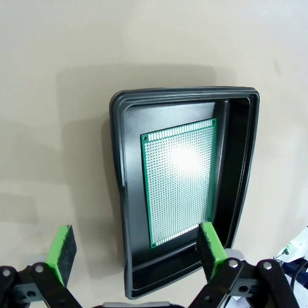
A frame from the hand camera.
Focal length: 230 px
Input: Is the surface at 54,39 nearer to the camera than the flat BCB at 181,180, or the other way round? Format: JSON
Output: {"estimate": "surface at 54,39"}
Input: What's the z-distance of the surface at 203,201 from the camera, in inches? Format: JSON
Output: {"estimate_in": 9.6}
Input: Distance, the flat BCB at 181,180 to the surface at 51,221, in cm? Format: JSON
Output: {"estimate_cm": 12.0}
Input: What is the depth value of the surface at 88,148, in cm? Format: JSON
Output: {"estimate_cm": 15.9}
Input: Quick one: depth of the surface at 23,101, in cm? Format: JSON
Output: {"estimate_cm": 12.6}
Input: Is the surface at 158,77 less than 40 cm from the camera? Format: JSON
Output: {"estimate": true}
